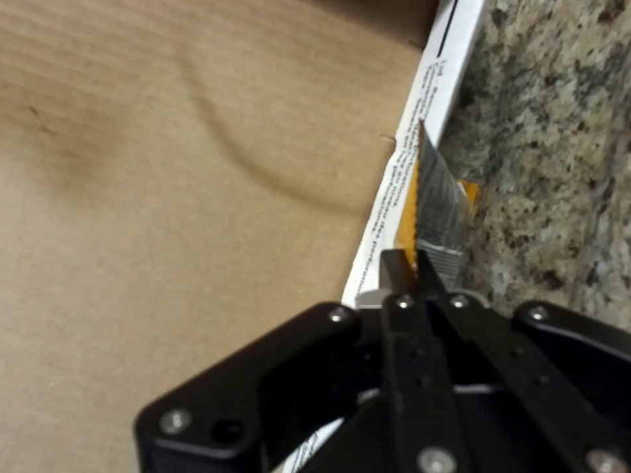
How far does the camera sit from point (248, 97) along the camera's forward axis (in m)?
0.214

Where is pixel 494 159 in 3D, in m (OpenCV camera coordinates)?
(0.088, -0.038, 0.236)

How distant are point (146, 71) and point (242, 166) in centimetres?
5.5

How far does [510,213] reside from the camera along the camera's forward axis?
21.7 cm

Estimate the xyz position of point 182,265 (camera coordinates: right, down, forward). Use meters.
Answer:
(-0.060, 0.013, 0.218)

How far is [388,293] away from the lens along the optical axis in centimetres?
14.1

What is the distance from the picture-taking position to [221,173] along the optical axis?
0.708 feet

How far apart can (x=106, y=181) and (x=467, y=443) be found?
0.183 metres

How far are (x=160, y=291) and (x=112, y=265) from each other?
0.077 feet

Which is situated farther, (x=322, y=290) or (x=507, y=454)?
(x=322, y=290)

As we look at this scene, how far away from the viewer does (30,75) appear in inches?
7.73

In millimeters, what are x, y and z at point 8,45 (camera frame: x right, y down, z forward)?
(-122, -76, 193)

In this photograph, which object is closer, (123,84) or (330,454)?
(330,454)

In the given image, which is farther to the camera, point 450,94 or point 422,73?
point 422,73

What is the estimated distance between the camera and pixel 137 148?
0.208m

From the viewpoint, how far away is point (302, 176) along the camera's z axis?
223 mm

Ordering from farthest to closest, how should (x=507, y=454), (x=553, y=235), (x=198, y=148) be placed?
(x=198, y=148) → (x=553, y=235) → (x=507, y=454)

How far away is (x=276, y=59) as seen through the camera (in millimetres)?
214

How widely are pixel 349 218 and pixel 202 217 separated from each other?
0.224ft

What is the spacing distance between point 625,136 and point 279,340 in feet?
0.395

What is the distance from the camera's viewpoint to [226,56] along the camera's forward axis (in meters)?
0.210

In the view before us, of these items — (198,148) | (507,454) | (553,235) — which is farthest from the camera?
(198,148)
